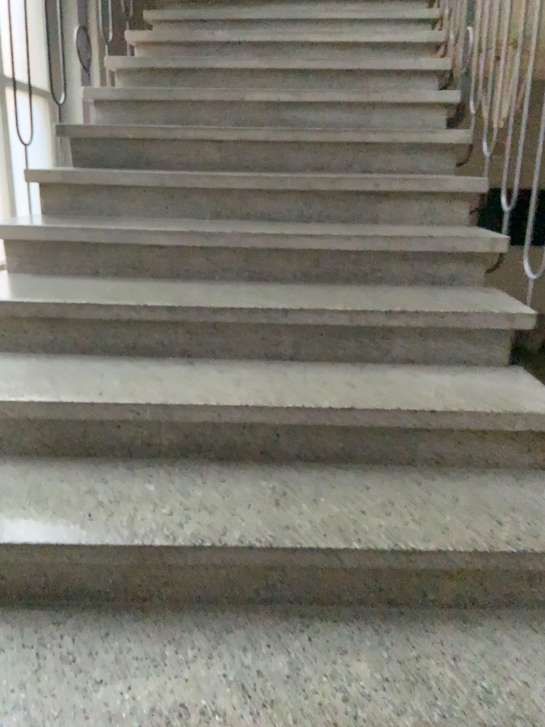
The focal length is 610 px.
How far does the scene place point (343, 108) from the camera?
2613 millimetres

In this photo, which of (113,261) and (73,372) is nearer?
(73,372)

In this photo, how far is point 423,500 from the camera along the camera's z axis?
4.30 feet

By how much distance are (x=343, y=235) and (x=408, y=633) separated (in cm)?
118

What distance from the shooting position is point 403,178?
2123 mm

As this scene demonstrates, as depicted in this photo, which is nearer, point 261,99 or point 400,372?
point 400,372

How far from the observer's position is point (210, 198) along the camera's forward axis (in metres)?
2.20

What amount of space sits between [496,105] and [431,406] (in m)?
1.23

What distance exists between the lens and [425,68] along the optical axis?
2.72 m

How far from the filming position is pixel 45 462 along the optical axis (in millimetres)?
1431

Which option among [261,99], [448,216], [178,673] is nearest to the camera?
[178,673]

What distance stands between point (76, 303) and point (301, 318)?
2.00 feet

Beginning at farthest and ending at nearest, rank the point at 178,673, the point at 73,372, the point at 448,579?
1. the point at 73,372
2. the point at 448,579
3. the point at 178,673

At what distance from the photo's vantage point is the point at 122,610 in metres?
1.20

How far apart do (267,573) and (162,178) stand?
155 cm

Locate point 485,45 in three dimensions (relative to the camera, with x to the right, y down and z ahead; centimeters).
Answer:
(78, -113, 223)

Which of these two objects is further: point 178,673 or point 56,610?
point 56,610

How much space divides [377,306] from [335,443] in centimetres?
44

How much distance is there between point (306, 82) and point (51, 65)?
43.6 inches

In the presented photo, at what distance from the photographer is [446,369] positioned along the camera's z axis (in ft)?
5.31

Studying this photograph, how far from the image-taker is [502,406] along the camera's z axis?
1406 mm

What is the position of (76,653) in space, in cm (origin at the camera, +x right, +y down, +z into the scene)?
(-35, 53, 108)

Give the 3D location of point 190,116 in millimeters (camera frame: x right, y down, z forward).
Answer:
(-344, -1014, 2586)
